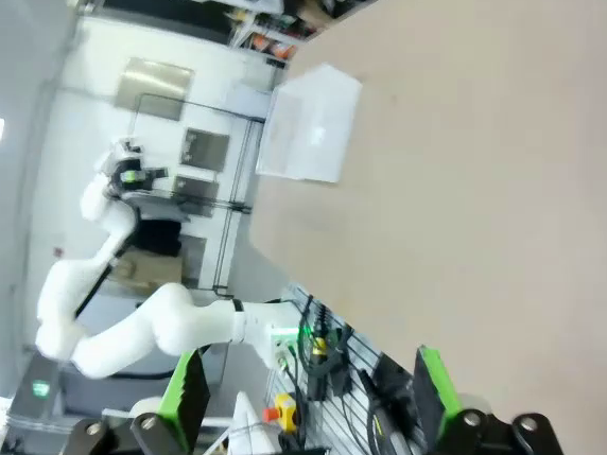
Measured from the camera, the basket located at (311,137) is 0.83 meters away.
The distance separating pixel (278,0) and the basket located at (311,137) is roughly 1.75 meters.
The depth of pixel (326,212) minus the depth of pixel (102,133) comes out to -2.96 meters.
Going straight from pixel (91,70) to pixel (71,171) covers 1.12 meters.
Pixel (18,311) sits 3.39 meters from the camera.
